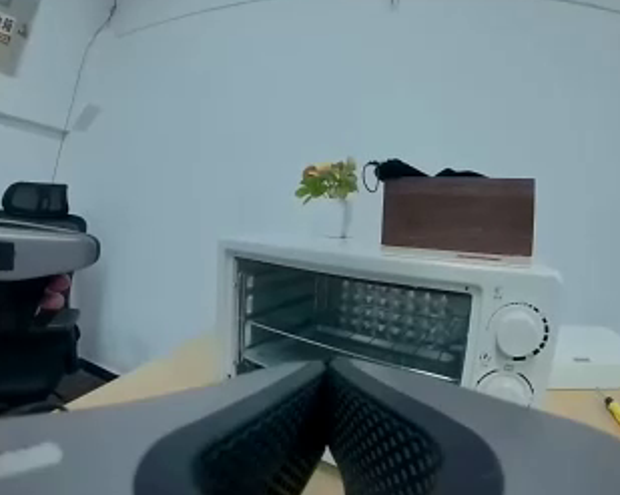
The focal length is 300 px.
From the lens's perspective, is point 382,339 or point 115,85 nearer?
point 382,339

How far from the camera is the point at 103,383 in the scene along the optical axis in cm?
158.2

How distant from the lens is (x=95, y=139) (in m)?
1.551

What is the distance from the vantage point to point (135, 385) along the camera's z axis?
0.481 metres

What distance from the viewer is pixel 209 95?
132.2 centimetres

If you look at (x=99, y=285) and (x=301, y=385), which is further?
(x=99, y=285)

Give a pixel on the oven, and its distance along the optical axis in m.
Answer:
(390, 313), 0.564 m

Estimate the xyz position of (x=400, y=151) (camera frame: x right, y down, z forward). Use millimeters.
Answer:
(352, -374, 1111)

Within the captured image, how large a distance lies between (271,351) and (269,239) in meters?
0.182

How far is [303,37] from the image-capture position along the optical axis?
118.7cm

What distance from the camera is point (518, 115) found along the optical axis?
0.976m

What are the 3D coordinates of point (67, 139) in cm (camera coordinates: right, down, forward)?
(-150.0, -62.4, 152.3)

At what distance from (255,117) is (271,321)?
3.426ft

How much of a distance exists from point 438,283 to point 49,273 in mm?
325

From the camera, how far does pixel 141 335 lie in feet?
4.932

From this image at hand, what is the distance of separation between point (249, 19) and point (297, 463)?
1.693m

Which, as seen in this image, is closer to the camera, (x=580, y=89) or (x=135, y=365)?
(x=580, y=89)

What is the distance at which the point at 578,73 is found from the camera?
0.883m
